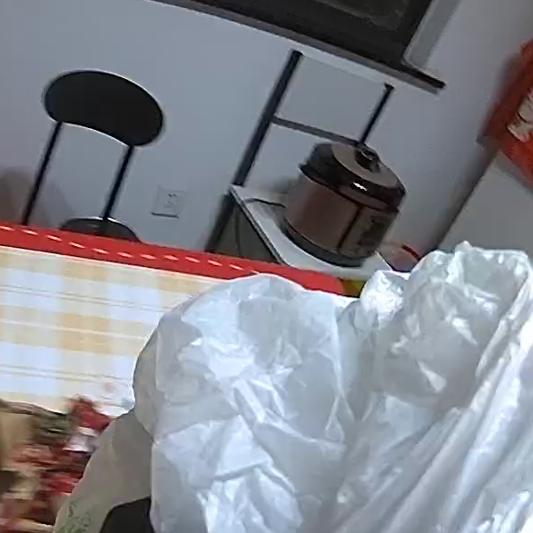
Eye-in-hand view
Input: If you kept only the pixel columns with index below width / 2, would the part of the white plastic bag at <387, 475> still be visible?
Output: No.
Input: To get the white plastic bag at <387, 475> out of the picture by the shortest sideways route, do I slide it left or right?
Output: Right.
